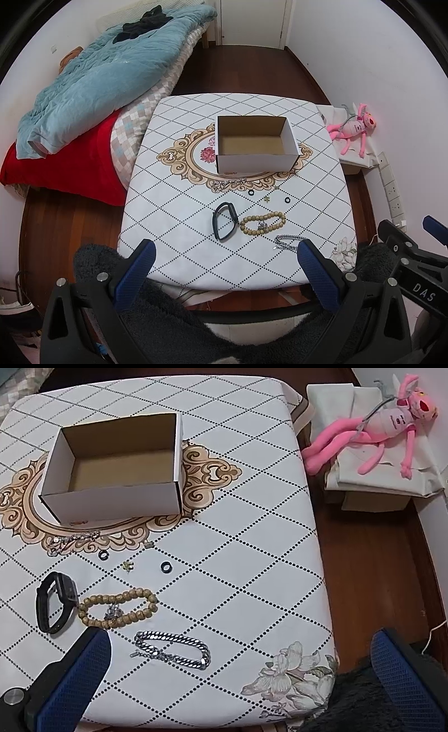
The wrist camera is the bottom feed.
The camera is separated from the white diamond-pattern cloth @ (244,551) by 0.39 m.
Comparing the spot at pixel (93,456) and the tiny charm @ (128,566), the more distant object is the spot at pixel (93,456).
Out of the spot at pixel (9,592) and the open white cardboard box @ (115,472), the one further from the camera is the open white cardboard box @ (115,472).
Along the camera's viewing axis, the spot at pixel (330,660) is 0.33 m out.
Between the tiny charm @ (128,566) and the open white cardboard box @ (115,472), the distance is 0.15 m.
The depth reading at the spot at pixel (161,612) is 0.35 m.
